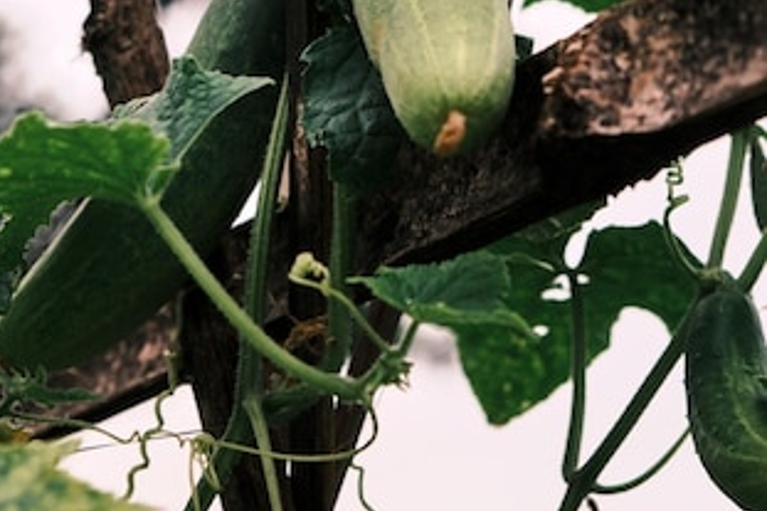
As the crow flies, the vine stem @ (593, 475) to the cucumber @ (198, 198) is twenty-one centimetres.
The distance from the camera to the vine stem @ (593, 475) is one hundred twenty-two centimetres.
The z-distance from the camera to the cucumber @ (198, 198) is one hundred fourteen centimetres.
